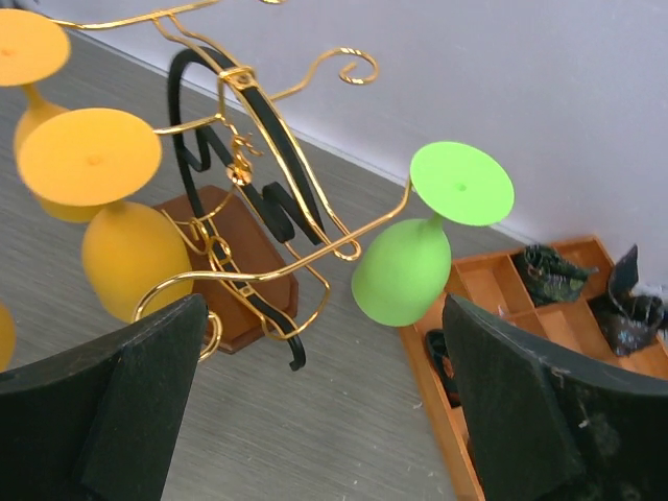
Euclidean distance pixel [303, 38] to pixel [604, 381] (inches): 22.3
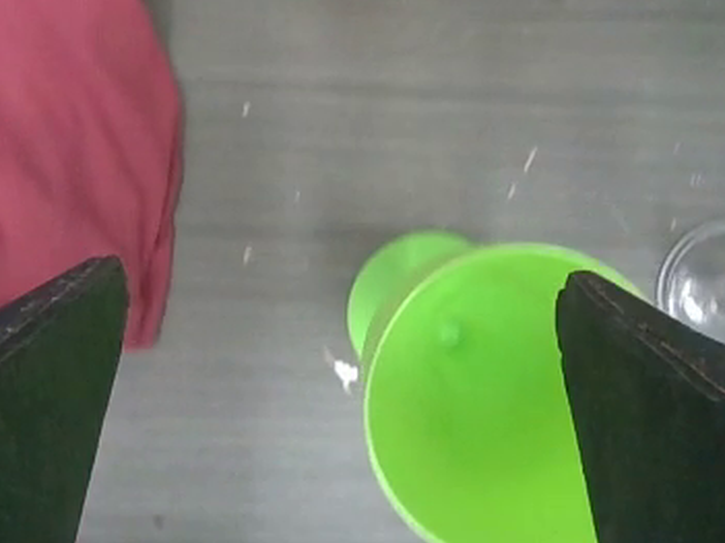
Euclidean distance pixel [195, 34] to pixel [273, 77] (inches): 1.6
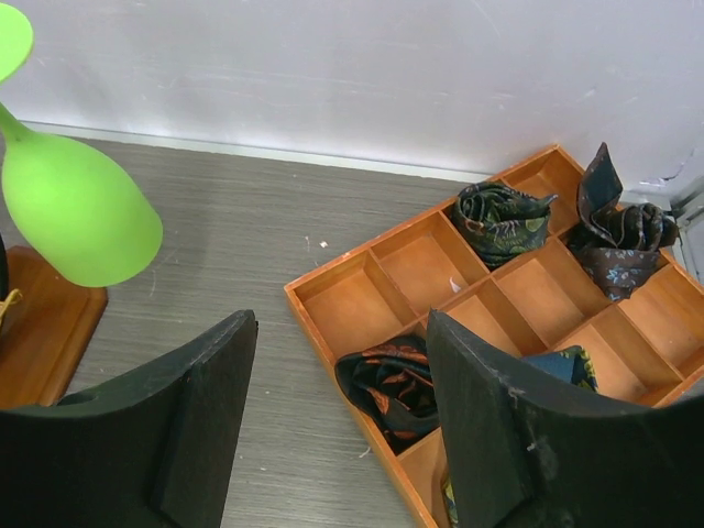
Euclidean distance pixel [585, 185] to pixel [682, 348] (inches): 7.3
